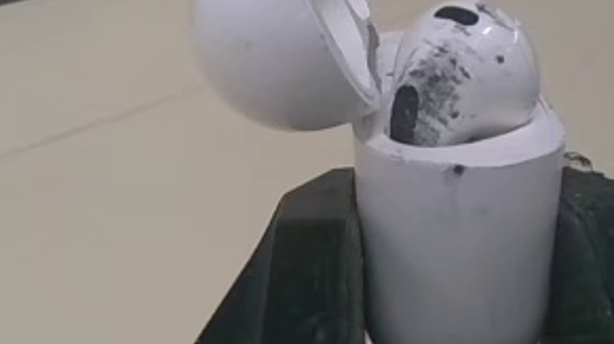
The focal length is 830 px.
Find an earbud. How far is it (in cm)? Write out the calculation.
Pixel: (467, 68)
Endpoints: (395, 73), (539, 73)
Size in the image = 539 − 395 = 144 px
True size ≈ 1.3 cm
Depth = focal length × true size / size in the image = 830 × 1.3 / 144 = 7.5 cm
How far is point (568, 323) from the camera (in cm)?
7.5
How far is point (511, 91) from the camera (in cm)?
7.5
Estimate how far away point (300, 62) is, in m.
0.07
